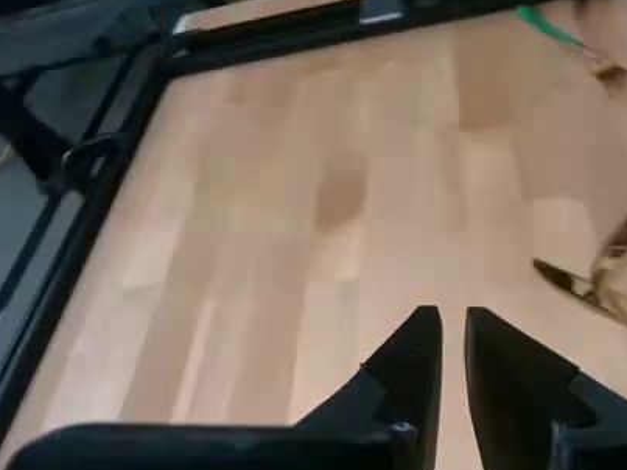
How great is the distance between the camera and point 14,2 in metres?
3.642

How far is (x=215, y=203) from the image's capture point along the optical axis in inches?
21.09

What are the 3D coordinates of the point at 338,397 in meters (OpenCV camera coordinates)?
(0.003, 0.021, 0.066)

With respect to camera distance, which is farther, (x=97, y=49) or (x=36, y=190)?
(x=97, y=49)

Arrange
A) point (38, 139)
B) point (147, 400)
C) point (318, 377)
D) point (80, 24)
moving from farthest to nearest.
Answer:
point (80, 24) → point (38, 139) → point (147, 400) → point (318, 377)

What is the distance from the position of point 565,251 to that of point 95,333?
1.335 feet

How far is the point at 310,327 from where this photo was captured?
40.2 centimetres

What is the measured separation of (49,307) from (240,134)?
0.853 feet

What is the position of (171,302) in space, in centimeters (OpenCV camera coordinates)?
(-12.3, 6.0, 47.0)

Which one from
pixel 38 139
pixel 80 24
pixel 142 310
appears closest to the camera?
pixel 142 310

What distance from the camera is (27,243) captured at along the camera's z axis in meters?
2.191

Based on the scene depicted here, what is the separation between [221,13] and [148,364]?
1.909 ft

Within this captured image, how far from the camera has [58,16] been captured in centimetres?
367.0

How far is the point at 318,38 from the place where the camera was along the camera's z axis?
655 millimetres

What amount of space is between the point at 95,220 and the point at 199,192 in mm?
114

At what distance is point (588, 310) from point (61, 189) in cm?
242.2

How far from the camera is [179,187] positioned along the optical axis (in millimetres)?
570

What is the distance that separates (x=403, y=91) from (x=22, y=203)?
7.526 feet

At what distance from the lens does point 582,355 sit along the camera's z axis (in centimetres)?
31.1

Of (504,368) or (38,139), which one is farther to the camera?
(38,139)

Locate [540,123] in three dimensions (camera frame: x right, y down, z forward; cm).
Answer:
(21.5, -10.6, 45.2)

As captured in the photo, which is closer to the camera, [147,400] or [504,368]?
[504,368]

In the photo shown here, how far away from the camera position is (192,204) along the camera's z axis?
546 millimetres
